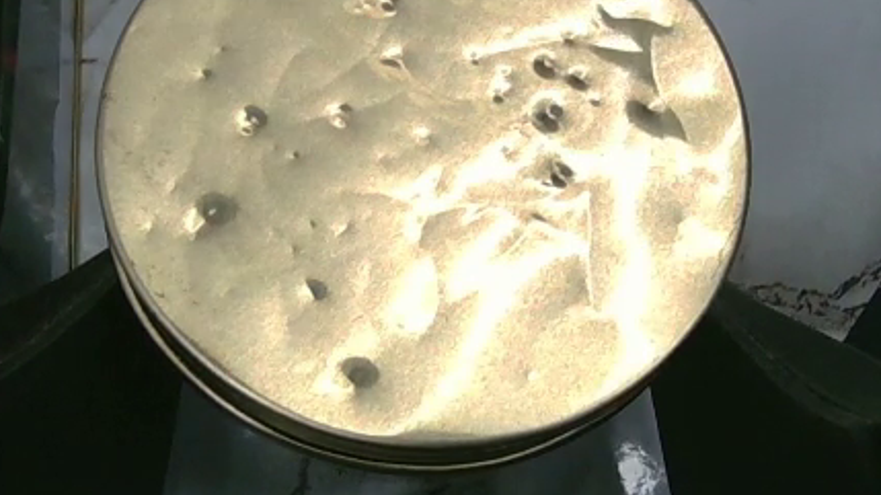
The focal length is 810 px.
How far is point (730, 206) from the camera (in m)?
0.100
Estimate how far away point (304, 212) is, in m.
0.093
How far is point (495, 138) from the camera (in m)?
0.099
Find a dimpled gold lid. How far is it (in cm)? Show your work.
Location: (422, 150)
Edge pixels: (97, 167), (748, 167)
Apparent size = 748 - 97 = 651 px
Actual size ≈ 7.9 cm
Distance from the camera = focal length × actual size / apparent size = 810 × 7.9 / 651 = 9.8 cm
